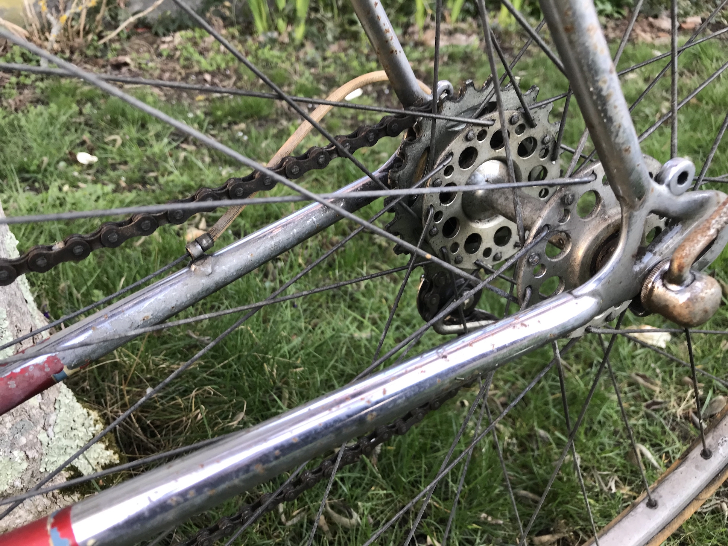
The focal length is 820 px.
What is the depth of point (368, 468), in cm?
41.5
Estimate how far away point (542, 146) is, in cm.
34.0
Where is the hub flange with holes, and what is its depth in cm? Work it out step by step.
Location: (578, 236)
Edges: (520, 297), (651, 157)
Apparent size = √((651 - 520)² + (297 - 157)²) = 192 px
Physical size ≈ 7.3 cm
Distance from the camera = focal length × physical size / apparent size = 820 × 7.3 / 192 = 31.2 cm
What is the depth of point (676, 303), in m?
0.285
